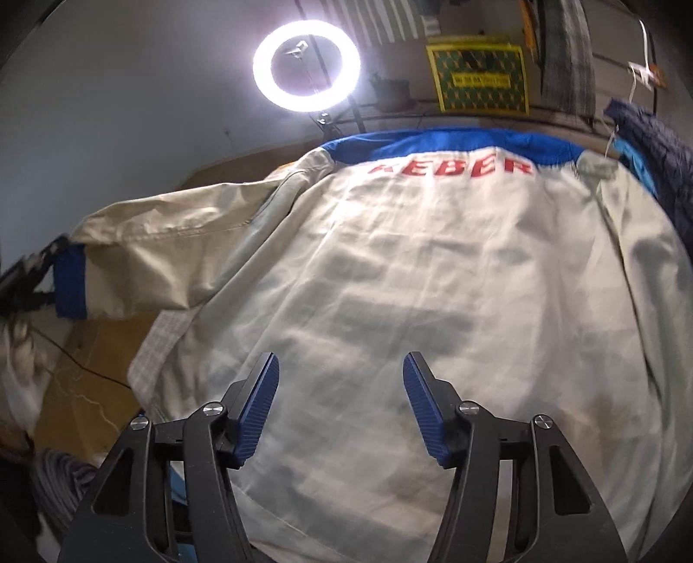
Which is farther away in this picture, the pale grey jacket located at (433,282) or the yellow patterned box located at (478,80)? The yellow patterned box
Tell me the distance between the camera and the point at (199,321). 0.353 m
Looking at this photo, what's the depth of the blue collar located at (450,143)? 0.422 m
